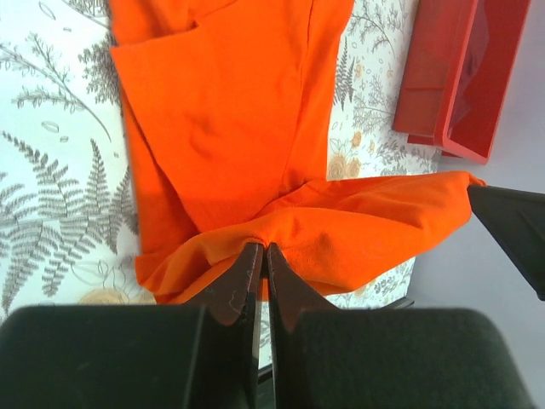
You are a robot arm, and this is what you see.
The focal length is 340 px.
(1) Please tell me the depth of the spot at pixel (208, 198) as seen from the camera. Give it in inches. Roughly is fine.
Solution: The spot at pixel (208, 198) sits about 10 in away.
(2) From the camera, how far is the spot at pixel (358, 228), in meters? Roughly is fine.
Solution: Estimated at 0.17 m.
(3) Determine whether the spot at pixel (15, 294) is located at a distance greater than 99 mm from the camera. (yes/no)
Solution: Yes
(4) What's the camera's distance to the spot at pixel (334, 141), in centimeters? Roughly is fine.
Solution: 39 cm, roughly.
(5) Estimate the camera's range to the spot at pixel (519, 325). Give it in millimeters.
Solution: 608 mm.
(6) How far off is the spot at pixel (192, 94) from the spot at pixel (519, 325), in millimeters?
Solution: Close to 707 mm.
